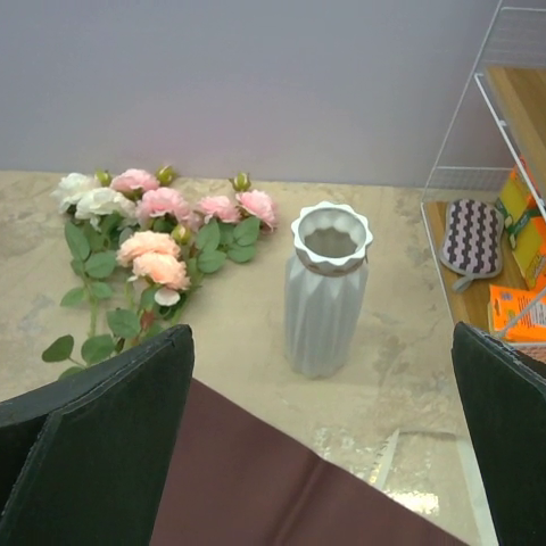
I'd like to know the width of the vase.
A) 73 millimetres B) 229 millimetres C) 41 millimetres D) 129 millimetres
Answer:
A
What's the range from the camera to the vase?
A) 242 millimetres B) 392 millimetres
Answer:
B
